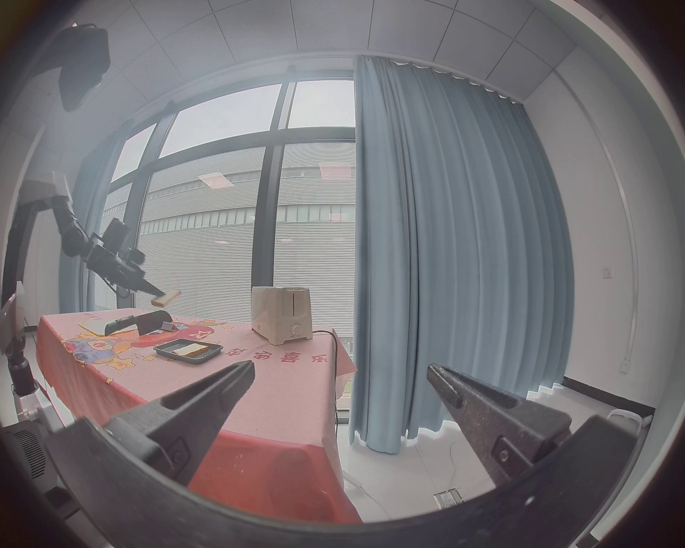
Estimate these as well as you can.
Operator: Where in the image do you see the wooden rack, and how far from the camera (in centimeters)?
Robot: I can't tell, because I don't see any wooden rack.
Operator: Depth estimate for the spot at pixel (219, 135), please.
Robot: About 71.8cm.
Operator: Can the camera see the cream two-slot toaster right now? Reply YES or NO.
Robot: YES.
